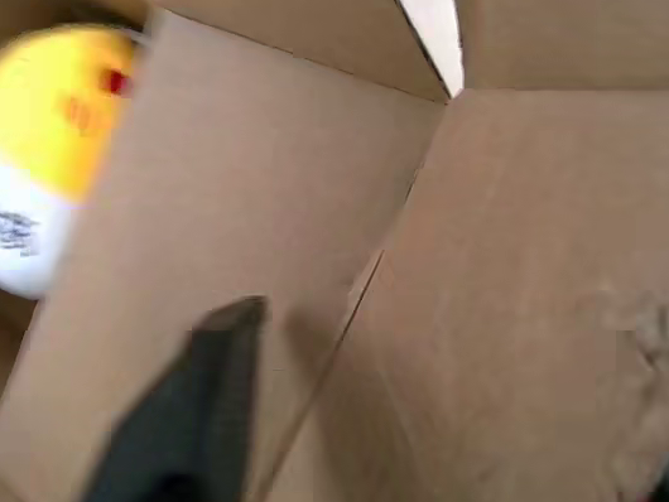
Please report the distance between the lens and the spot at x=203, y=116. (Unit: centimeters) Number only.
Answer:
12.1
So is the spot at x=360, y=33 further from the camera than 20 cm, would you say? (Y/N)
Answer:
N
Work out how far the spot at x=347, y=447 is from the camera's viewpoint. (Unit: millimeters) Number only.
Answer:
84
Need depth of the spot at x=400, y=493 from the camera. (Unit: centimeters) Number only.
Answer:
7.5
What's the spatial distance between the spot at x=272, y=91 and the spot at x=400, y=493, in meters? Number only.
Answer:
0.088
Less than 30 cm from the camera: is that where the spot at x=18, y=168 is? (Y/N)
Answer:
Y
